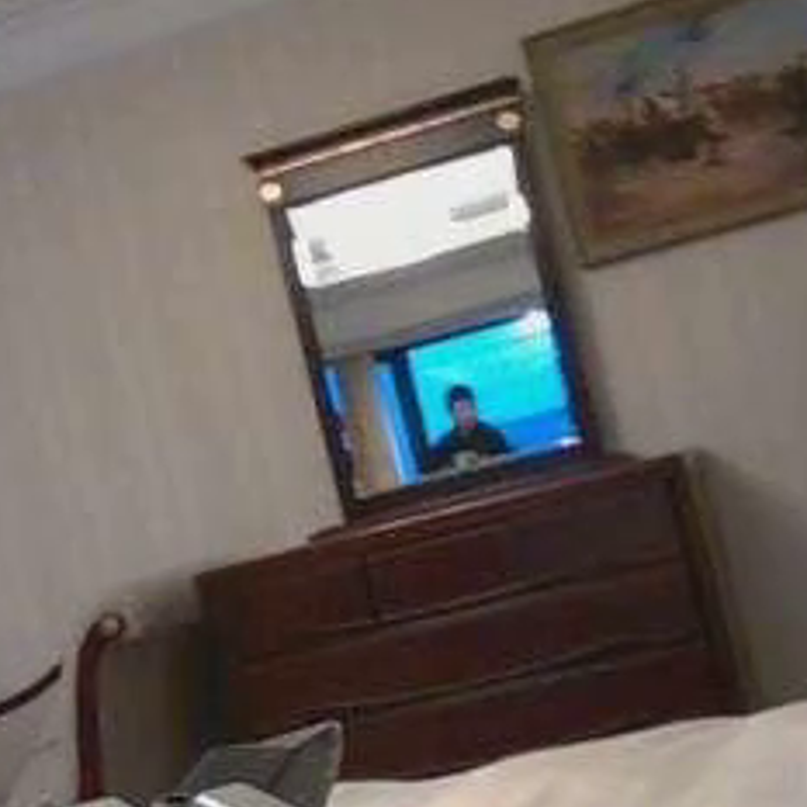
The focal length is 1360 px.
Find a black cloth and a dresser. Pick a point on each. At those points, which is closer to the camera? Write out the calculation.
Black cloth: at (483, 438), depth ≈ 347.6 cm
Dresser: at (542, 611), depth ≈ 297.0 cm
Comparison: 297.0 < 347.6
Closer to the camera: dresser
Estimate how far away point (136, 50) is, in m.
3.615
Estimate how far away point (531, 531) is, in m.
2.970
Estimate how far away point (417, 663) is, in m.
3.018
